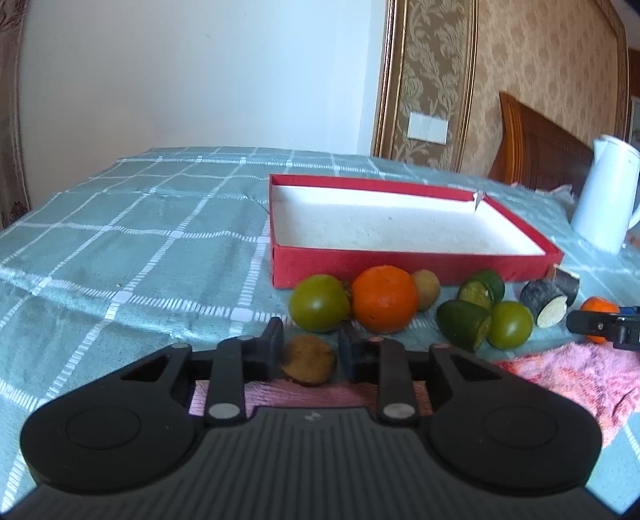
> Give your best guess for how wide the green tomato at (319, 304) is.
(A) 71 millimetres
(B) 33 millimetres
B
> Checking: how far is the green tomato at (319, 304) from my camera right now?
(A) 162 millimetres
(B) 87 millimetres
A
